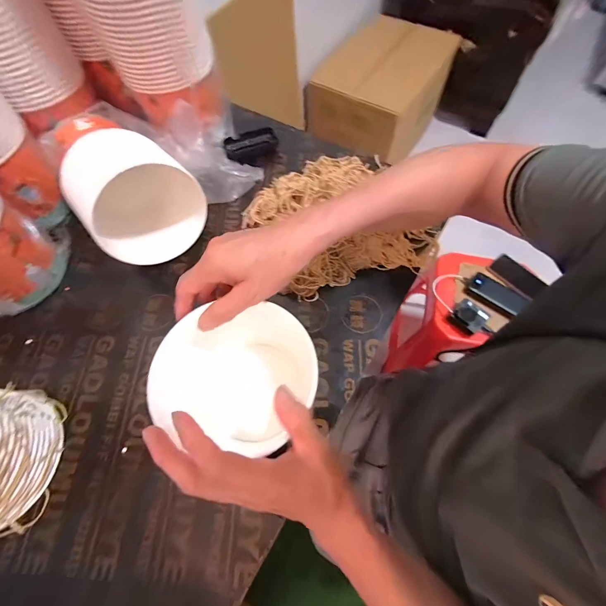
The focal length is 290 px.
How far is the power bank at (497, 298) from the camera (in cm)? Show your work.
Opposite edges: (468, 279), (521, 310)
Real size ≈ 17.0 cm
Apparent size = √((521 - 468)² + (310 - 279)²) = 61 px
Depth = focal length × real size / apparent size = 290 × 17.0 / 61 = 80.8 cm
